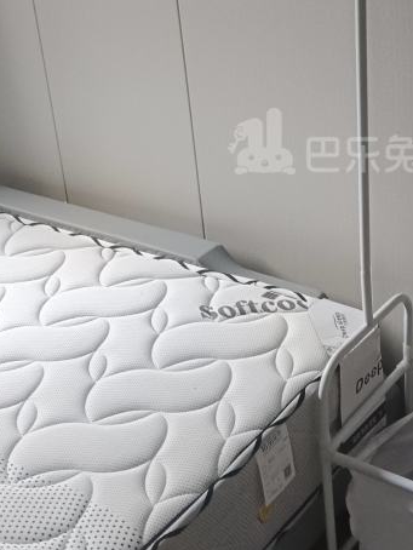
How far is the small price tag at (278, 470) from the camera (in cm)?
152.3
